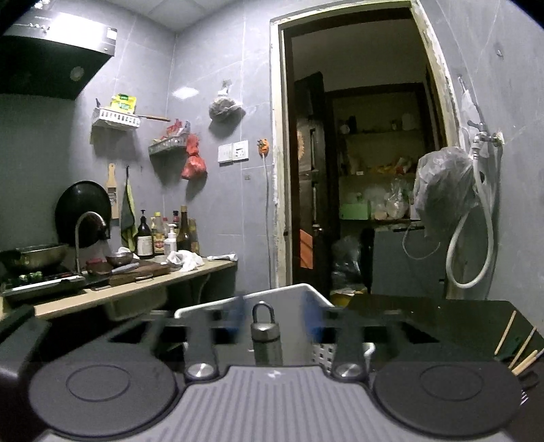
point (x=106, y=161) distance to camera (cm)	105
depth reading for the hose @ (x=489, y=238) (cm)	59
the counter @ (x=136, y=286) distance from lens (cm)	76
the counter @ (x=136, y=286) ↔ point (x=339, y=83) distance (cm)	222
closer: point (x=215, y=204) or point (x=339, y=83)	point (x=215, y=204)
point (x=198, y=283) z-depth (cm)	113
